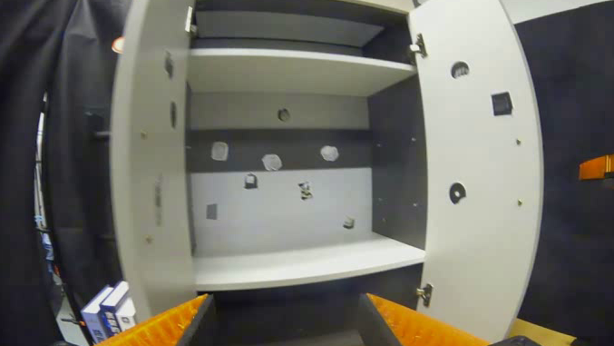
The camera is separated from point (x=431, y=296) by fifty-one centimetres.
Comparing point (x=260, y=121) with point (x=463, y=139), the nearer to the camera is point (x=463, y=139).
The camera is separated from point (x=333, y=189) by seventy-seven centimetres.
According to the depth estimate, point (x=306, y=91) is seventy-three centimetres from the camera.
